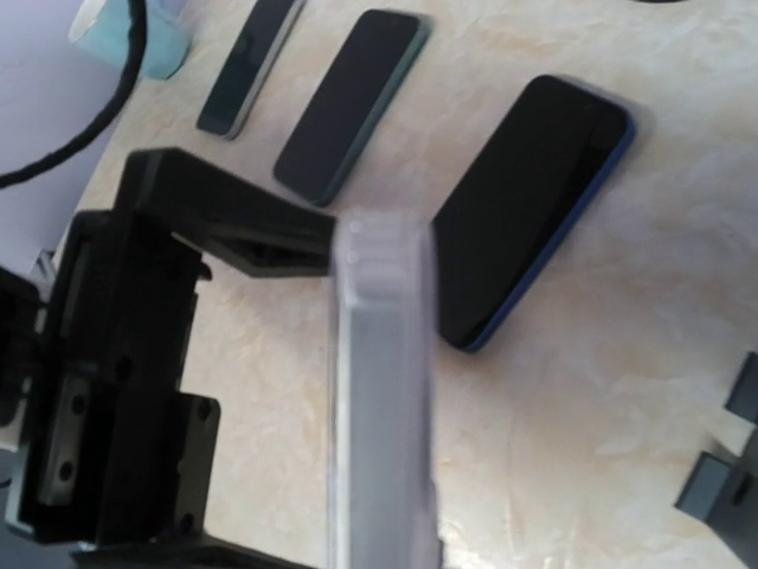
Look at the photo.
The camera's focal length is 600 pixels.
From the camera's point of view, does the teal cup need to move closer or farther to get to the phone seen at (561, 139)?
Closer.
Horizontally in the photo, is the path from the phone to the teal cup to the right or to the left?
Left.
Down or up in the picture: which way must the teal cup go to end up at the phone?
Down.
